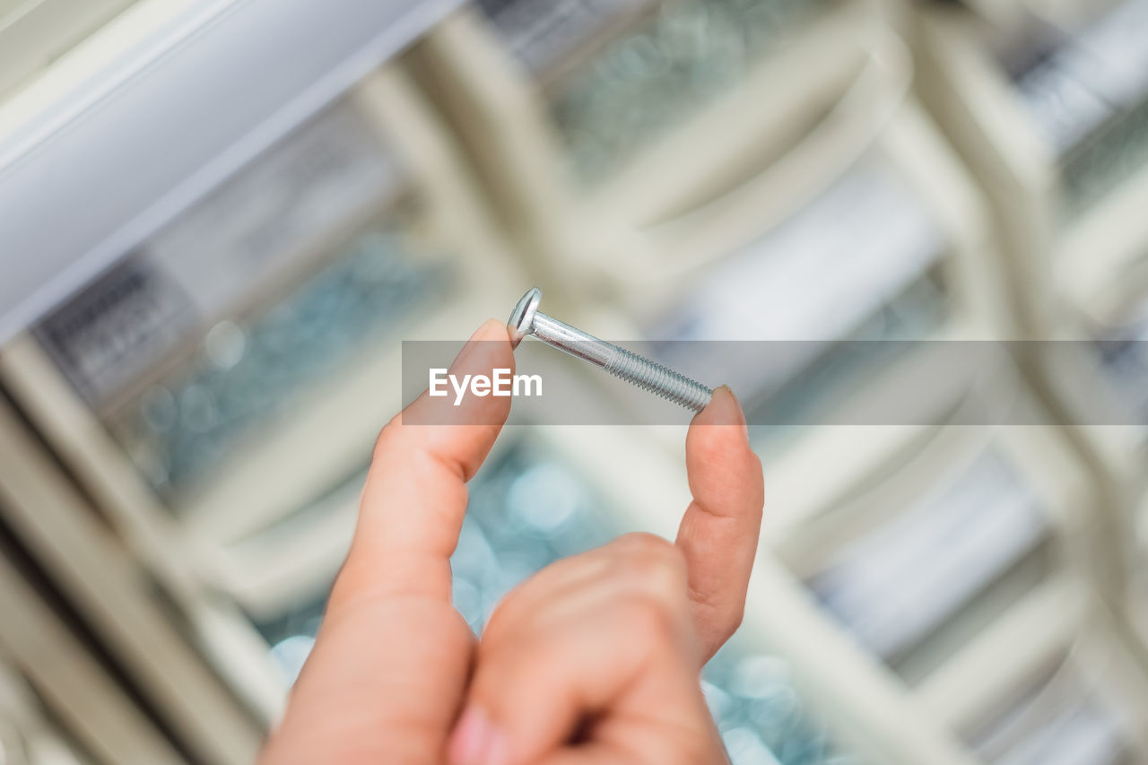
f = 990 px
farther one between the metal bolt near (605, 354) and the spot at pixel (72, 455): The spot at pixel (72, 455)
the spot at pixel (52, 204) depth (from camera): 13.9 cm
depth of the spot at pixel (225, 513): 32.0 cm
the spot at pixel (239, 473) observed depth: 32.0 cm
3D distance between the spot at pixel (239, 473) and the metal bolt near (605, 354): 15.9 cm
